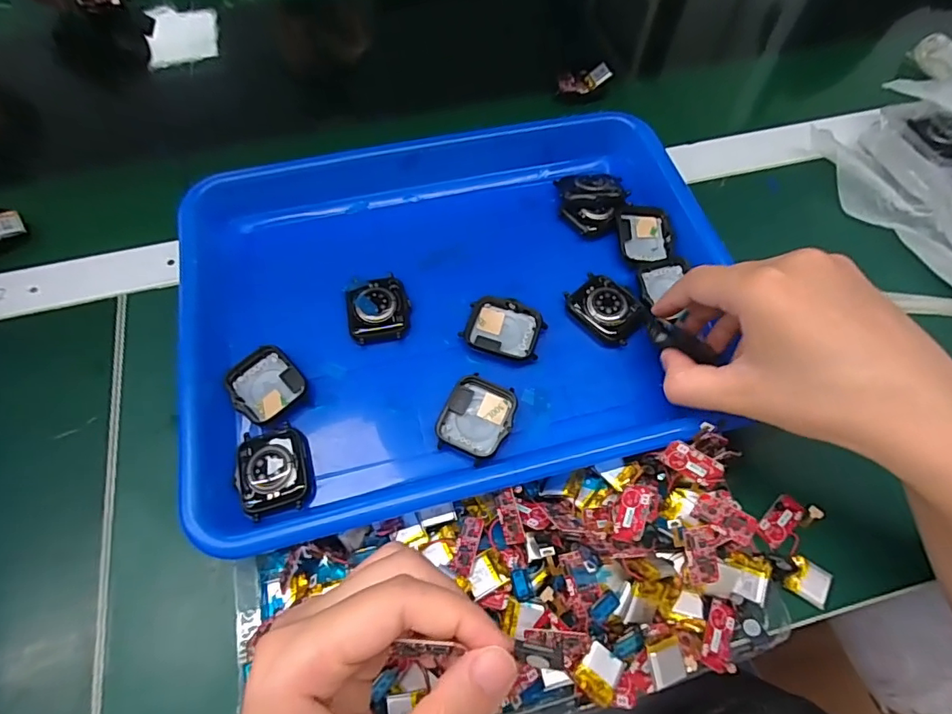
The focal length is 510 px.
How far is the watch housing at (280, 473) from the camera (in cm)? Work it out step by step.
Edges: (273, 430), (273, 514)
Real size ≈ 4.4 cm
Size in the image = 514 − 430 = 84 px
Depth = focal length × real size / size in the image = 510 × 4.4 / 84 = 26.7 cm
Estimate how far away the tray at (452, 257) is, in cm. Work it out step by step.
Edges: (178, 354), (732, 260)
Real size ≈ 34.5 cm
Size in the image = √((732 − 178)² + (354 − 260)²) = 562 px
Depth = focal length × real size / size in the image = 510 × 34.5 / 562 = 31.3 cm
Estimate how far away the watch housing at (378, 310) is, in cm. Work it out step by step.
Edges: (378, 278), (378, 342)
Real size ≈ 4.0 cm
Size in the image = 342 − 278 = 64 px
Depth = focal length × real size / size in the image = 510 × 4.0 / 64 = 31.9 cm
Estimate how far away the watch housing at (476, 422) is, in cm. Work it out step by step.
Edges: (492, 383), (462, 453)
Real size ≈ 4.2 cm
Size in the image = √((492 − 462)² + (453 − 383)²) = 76 px
Depth = focal length × real size / size in the image = 510 × 4.2 / 76 = 28.2 cm
